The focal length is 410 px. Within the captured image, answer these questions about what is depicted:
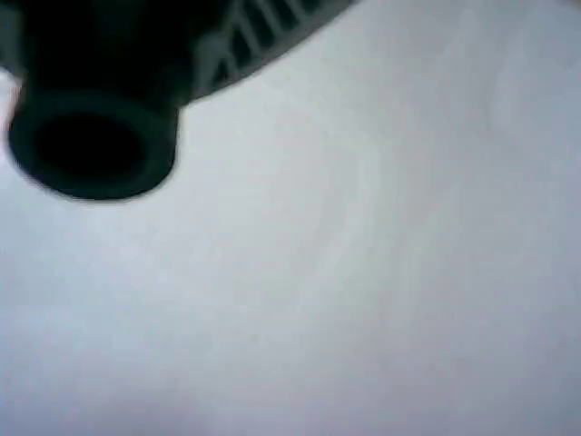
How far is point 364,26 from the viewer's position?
180 millimetres

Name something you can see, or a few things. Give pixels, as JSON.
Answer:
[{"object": "sleeve", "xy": [91, 137]}]
